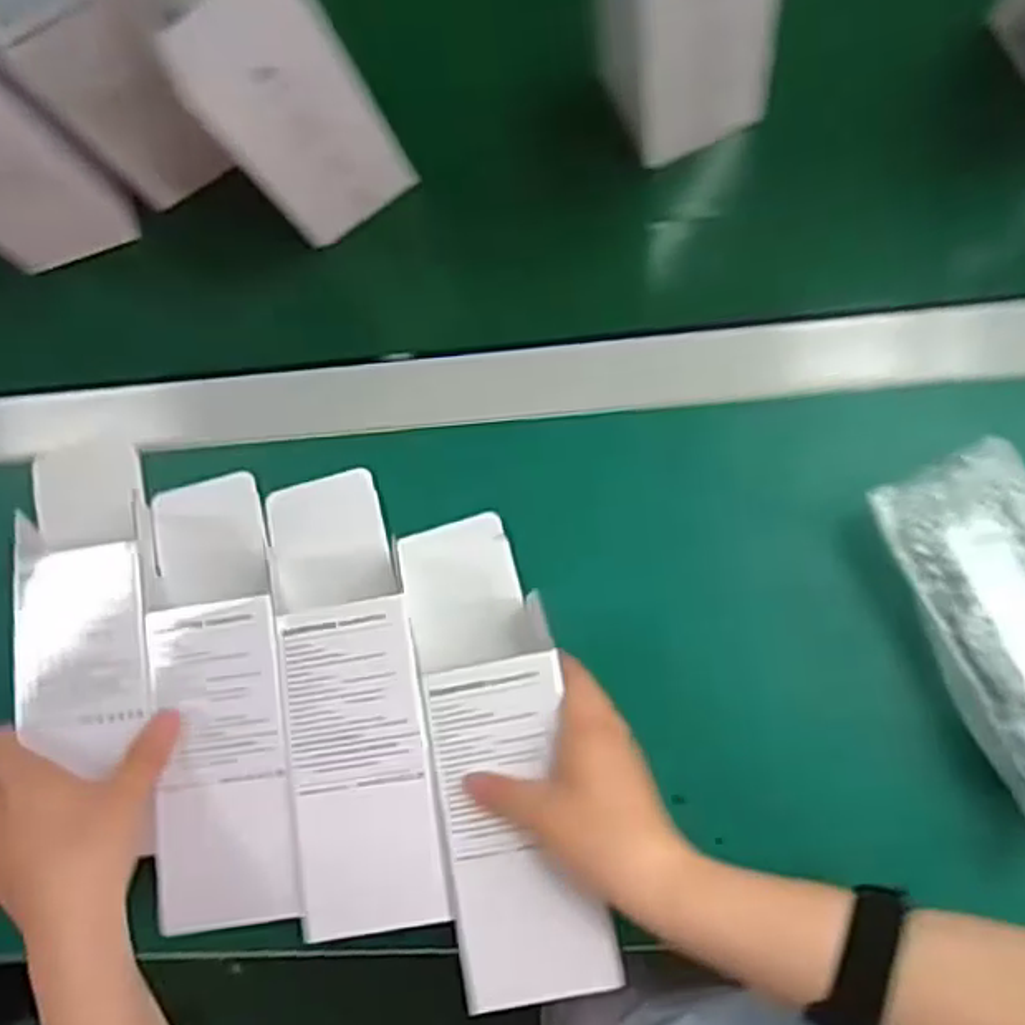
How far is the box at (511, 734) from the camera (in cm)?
48.1
